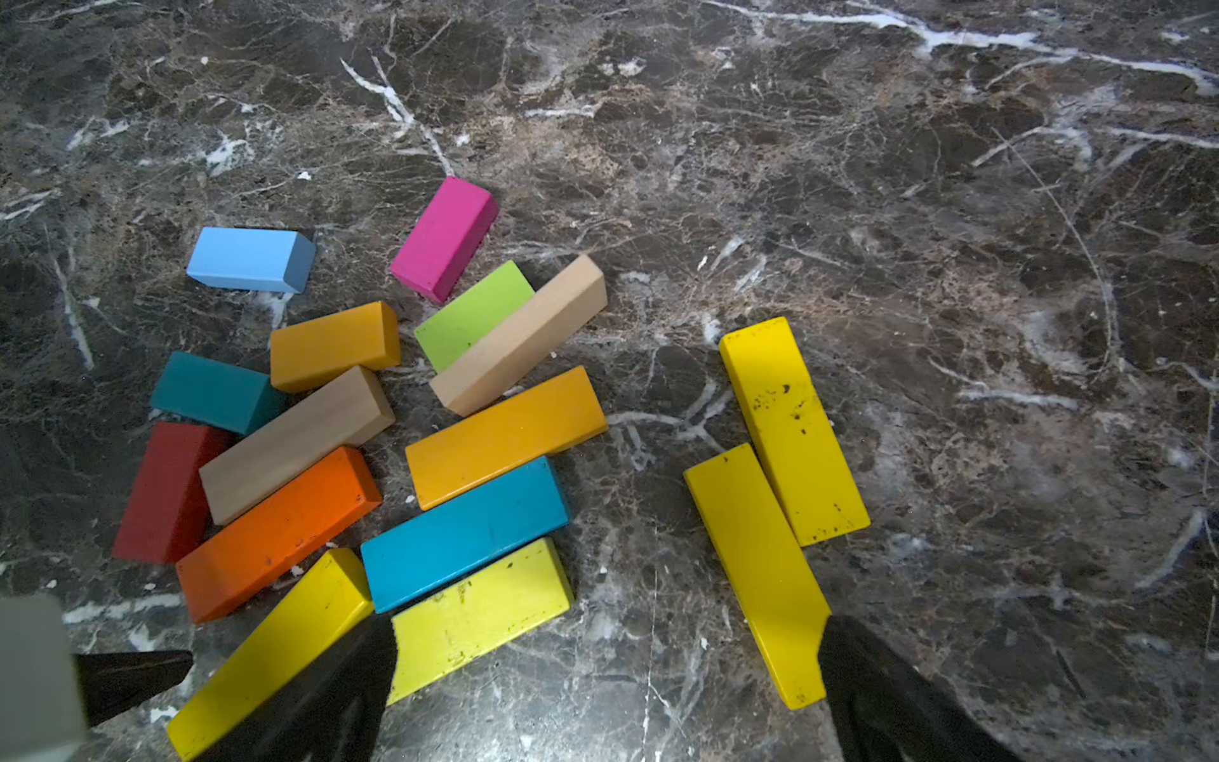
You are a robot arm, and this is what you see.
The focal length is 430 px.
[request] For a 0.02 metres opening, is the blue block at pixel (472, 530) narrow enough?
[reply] No.
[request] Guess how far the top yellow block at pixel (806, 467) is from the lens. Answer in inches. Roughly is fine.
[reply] Close to 7 inches.
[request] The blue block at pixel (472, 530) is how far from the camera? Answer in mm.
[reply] 187 millimetres from the camera.
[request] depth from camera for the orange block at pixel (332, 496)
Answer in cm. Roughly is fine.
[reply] 20 centimetres from the camera.
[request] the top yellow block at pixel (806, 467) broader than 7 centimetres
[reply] No.
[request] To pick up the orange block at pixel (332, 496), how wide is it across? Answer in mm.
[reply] That'd be about 33 millimetres.
